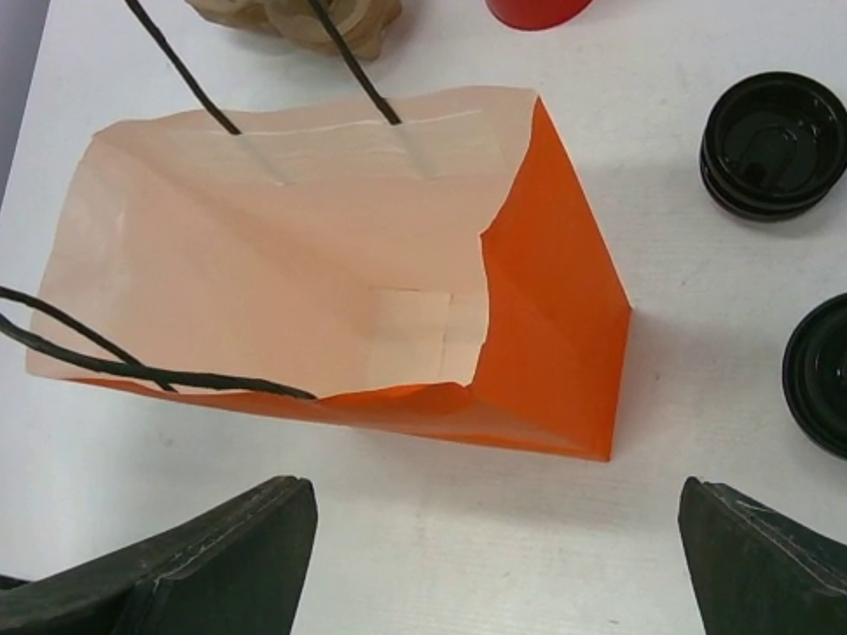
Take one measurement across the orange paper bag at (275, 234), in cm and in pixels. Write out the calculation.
Real span ≈ 28.4 cm
Edges: (63, 205), (620, 283)
Apparent span = √((620 − 63)² + (283 − 205)²) = 562 px
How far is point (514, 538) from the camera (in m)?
0.479
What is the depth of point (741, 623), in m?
0.112
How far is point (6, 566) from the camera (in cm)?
62.7
